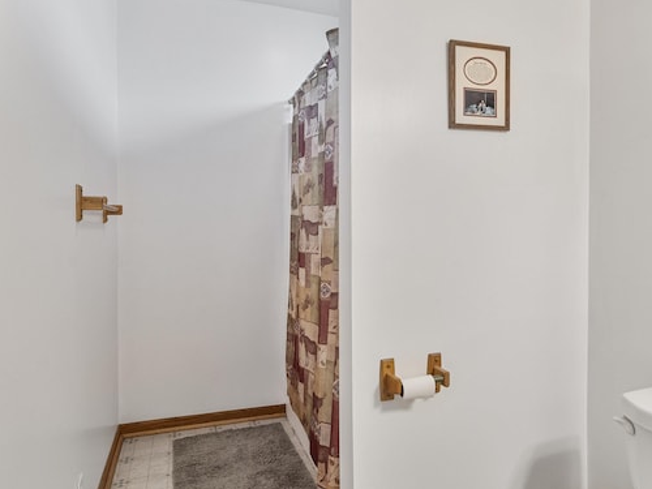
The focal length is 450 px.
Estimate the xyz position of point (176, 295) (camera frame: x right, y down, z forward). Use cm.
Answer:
(-95, 33, 291)

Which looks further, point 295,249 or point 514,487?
point 295,249

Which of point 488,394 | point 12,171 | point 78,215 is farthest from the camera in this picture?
point 78,215

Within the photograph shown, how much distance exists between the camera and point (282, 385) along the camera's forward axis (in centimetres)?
307

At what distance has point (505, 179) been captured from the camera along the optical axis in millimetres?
1353

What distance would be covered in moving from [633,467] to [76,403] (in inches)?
68.4

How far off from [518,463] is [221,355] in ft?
6.77

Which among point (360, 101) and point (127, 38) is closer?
point (360, 101)

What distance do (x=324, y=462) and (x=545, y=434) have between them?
0.95 m

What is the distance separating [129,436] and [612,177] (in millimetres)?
2889

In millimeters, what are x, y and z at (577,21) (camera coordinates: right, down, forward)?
(807, -715, 1407)

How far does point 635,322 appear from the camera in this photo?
1259mm

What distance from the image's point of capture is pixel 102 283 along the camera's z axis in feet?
7.43

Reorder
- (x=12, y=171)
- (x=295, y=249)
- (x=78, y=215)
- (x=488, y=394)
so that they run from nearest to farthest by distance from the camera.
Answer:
(x=12, y=171)
(x=488, y=394)
(x=78, y=215)
(x=295, y=249)

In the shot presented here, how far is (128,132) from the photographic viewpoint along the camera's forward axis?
282 centimetres

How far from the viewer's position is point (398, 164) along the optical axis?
1257mm

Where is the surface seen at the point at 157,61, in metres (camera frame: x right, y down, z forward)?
(-1.04, -1.13, 2.86)

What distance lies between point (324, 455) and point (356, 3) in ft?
5.64

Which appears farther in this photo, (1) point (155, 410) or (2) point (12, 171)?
(1) point (155, 410)

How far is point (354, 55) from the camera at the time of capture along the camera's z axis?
121 centimetres

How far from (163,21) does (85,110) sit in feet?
4.01

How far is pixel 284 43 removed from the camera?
308 cm

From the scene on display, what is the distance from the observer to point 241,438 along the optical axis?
107 inches
